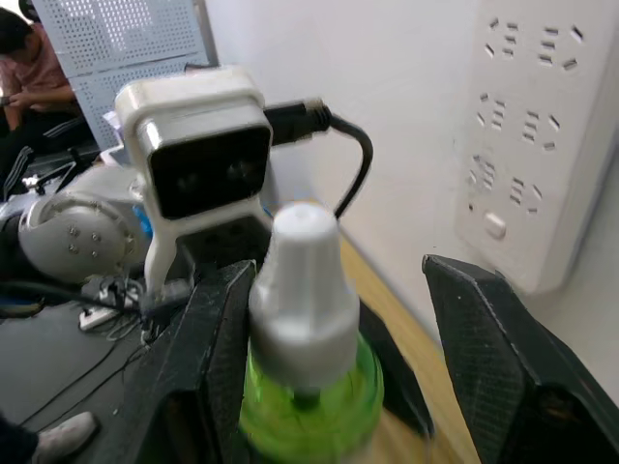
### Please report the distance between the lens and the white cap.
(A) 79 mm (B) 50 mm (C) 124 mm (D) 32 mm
(A)

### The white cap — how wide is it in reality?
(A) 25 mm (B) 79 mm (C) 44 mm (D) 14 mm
(A)

